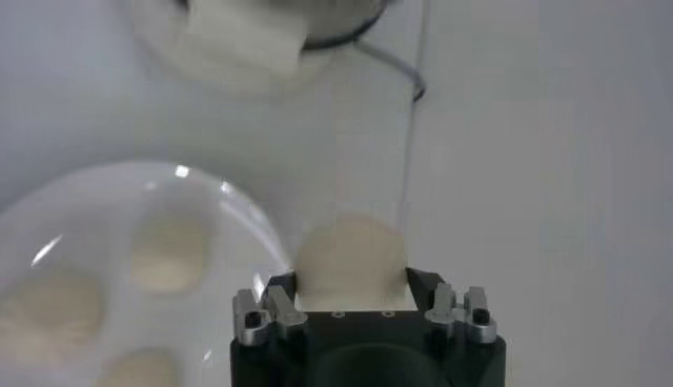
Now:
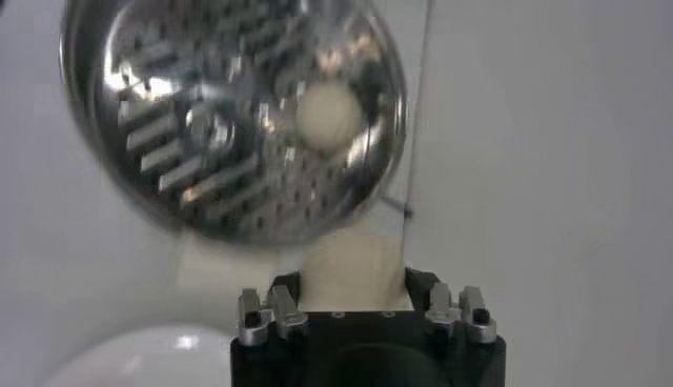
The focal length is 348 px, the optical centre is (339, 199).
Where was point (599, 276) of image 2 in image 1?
[600, 188]
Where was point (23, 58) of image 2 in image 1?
out of view
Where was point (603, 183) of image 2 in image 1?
[606, 97]
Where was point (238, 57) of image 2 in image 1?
out of view
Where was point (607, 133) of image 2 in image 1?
[612, 47]
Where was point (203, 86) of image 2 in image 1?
out of view
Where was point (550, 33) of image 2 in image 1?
out of view
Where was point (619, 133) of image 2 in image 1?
[624, 49]
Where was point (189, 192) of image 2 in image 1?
out of view
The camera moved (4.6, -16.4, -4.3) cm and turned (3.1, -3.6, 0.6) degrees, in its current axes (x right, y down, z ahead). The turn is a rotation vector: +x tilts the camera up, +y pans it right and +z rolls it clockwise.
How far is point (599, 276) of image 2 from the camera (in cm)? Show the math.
Match in image 1: (600, 188)
Lens distortion: small
Without the rotation = (600, 188) rotated by (-3.1, 3.6, -0.6) degrees = (636, 204)
Parallax in y = 204 - 276 = -72 px
Pixels from centre = 204 - 199 = 5 px
Depth = (focal length * move down - pixels from centre * move ahead) / parallax = (348 * (-16.4) - 5 * (-4.3)) / (-72) = (-5707.2 - (-21.5)) / (-72) = -5685.7 / (-72) = 79.0 cm
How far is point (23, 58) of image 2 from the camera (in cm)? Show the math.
Match in image 1: out of view, so can't triangulate
Estimated depth ~ 40.9 cm
